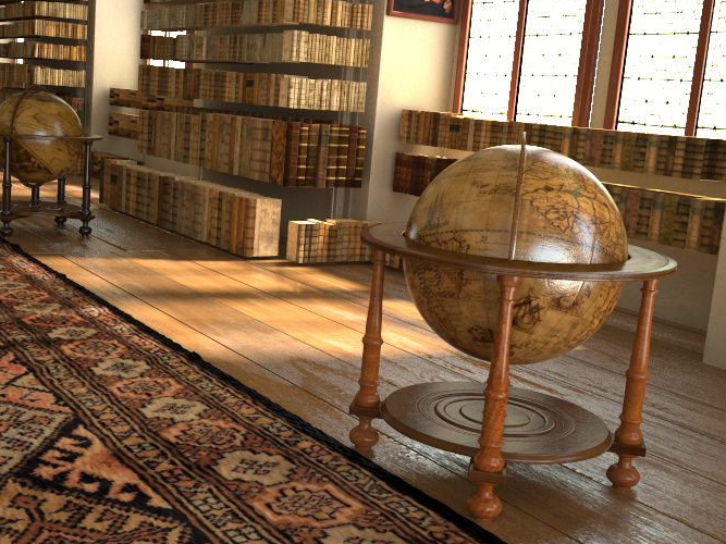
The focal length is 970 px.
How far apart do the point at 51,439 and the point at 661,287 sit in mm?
5337

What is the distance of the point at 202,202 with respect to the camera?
373 inches

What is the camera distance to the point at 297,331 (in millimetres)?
6356

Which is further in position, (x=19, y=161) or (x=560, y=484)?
(x=19, y=161)

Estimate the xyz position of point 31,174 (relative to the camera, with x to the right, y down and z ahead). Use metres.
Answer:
(-3.22, -0.95, 9.18)

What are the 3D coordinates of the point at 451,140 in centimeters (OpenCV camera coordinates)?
(79, -118, 879)

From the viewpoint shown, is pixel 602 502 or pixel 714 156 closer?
pixel 602 502

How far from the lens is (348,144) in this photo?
9.10 m

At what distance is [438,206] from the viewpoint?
3820 millimetres

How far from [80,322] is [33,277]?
1.41 m

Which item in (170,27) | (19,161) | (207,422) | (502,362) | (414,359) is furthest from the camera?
(170,27)

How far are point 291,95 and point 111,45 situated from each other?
799 centimetres

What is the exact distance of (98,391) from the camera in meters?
4.67

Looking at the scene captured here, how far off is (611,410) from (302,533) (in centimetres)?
242

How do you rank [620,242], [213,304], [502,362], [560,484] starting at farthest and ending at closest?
[213,304]
[560,484]
[620,242]
[502,362]

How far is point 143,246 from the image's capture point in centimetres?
912

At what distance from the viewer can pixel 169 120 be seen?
10939 mm

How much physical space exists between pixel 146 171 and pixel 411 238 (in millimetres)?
7501

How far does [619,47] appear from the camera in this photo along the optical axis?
7.97 meters

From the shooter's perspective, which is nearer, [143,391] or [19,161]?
[143,391]

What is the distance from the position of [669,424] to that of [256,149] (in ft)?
17.4

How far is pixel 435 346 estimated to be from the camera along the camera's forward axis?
6261 millimetres

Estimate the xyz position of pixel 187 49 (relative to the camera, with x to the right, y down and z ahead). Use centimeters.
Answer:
(-191, -242, 1041)
